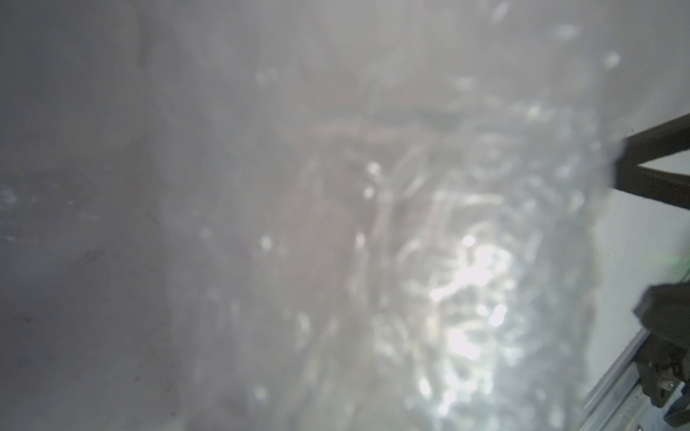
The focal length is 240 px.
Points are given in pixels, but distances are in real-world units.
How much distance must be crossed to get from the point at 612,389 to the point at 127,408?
14.59 inches

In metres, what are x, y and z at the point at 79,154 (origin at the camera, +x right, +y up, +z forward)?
(-0.092, 0.021, 0.080)

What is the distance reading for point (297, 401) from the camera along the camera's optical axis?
0.225ft

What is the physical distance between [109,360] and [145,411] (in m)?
0.024

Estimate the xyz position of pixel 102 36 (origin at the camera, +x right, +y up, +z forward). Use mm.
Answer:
(-82, 57, 79)

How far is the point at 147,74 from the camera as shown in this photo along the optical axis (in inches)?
3.30

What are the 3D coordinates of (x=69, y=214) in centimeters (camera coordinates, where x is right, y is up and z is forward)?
(-9.6, 0.2, 8.2)

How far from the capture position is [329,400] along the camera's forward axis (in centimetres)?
12.2

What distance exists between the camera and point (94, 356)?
0.289 feet

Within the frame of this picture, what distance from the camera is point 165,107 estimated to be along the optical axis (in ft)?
0.279

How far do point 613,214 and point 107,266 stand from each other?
31.3 centimetres

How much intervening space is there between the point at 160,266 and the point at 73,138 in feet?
0.156

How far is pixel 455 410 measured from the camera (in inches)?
2.53

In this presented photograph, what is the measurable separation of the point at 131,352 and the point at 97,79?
0.296ft

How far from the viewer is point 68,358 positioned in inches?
3.38

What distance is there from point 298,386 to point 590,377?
0.852 feet

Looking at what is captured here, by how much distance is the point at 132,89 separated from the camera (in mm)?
83

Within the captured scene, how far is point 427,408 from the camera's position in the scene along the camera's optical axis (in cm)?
14.5
